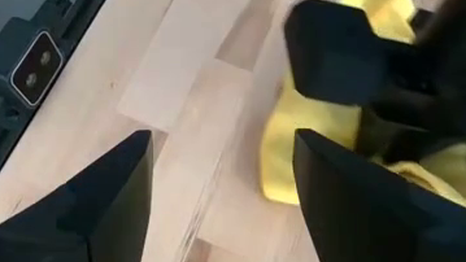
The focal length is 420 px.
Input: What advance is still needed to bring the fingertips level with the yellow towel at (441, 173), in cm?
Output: 8.5 centimetres
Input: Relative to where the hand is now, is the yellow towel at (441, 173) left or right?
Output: right
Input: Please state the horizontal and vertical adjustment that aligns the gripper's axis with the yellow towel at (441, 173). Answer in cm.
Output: right by 12.0 centimetres / down by 6.5 centimetres
